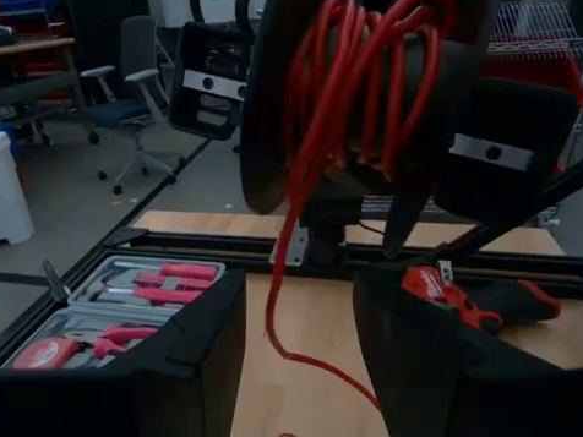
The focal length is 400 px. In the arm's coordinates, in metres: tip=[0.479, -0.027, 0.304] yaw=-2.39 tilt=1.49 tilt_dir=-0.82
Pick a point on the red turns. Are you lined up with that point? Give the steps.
Red turns: pixel (339, 88)
Spot straight below the gripper: (302, 289)
Gap right in the picture ≈ 0.007 m
Gap up in the picture ≈ -0.012 m (as if seen from straight overhead; perspective puts the point's pixel above the landing spot)
Picture right, in the arm's axes = (cos(yaw), sin(yaw)) = (cos(-2.39), sin(-2.39)) = (-0.731, -0.683)
Picture up, in the arm's axes = (-sin(yaw), cos(yaw)) = (0.683, -0.731)
Move = gap right · picture right + gap up · picture up = 0.007 · (-0.731, -0.683) + (-0.012) · (0.683, -0.731) = (-0.013, 0.004) m
New position = tip + move = (0.479, -0.027) + (-0.013, 0.004) = (0.466, -0.023) m
Length of the move = √((-0.013)² + 0.004²) = 0.014 m
Lined up (within 0.02 m)? 0.014 < 0.02, so yes
